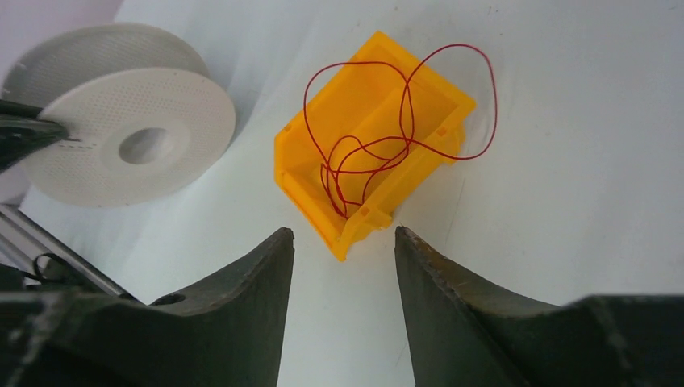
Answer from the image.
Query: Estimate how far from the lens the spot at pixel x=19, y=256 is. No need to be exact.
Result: It's about 22 inches away.
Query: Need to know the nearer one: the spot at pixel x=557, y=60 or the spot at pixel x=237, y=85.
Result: The spot at pixel x=557, y=60 is closest.
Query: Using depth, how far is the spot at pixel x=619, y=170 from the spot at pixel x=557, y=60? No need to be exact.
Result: Roughly 5 inches.
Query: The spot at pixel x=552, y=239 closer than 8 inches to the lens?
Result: no
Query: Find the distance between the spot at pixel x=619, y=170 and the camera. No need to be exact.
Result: Roughly 11 inches from the viewpoint.
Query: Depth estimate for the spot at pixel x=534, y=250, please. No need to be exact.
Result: Approximately 12 inches.
